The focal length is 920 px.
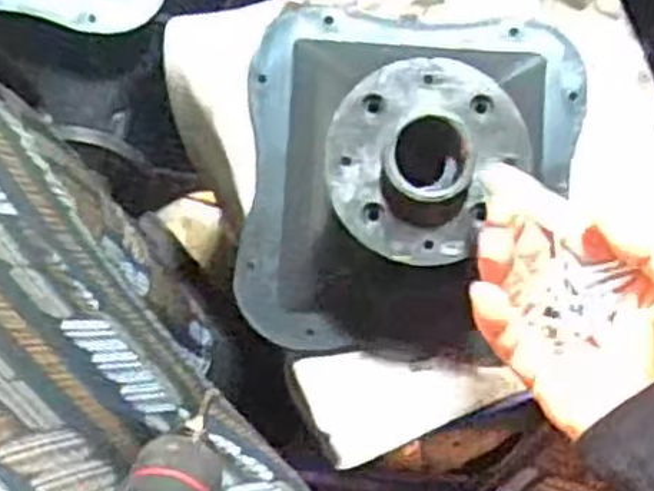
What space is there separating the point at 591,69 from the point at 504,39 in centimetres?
5.3

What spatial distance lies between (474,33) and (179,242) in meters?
0.346

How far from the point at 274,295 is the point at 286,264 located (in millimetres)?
18

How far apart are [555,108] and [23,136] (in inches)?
10.83

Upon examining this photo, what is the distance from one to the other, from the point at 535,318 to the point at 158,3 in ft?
1.211

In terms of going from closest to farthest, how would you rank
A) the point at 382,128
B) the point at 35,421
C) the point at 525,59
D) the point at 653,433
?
the point at 653,433
the point at 35,421
the point at 382,128
the point at 525,59

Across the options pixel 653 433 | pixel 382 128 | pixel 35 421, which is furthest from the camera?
pixel 382 128

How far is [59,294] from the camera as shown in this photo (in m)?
0.409

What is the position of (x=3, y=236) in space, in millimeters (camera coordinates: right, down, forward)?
(-136, -3, 400)

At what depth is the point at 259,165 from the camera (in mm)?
514

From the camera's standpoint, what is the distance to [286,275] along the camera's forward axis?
1.647ft

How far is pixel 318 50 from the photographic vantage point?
20.19 inches

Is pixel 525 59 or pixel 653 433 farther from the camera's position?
pixel 525 59

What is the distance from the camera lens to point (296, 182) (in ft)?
1.654

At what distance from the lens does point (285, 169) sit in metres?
0.508

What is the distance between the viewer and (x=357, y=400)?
50.8 centimetres

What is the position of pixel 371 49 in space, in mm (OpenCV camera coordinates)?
(25, -108, 509)

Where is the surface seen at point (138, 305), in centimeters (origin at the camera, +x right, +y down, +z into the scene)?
(-9.1, 2.9, 45.2)

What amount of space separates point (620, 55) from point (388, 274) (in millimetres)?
180

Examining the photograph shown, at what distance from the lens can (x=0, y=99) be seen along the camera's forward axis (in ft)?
1.450

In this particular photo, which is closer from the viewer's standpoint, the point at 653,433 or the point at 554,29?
the point at 653,433

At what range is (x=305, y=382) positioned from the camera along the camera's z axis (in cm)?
51.1

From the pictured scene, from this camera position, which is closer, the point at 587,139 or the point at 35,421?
the point at 35,421
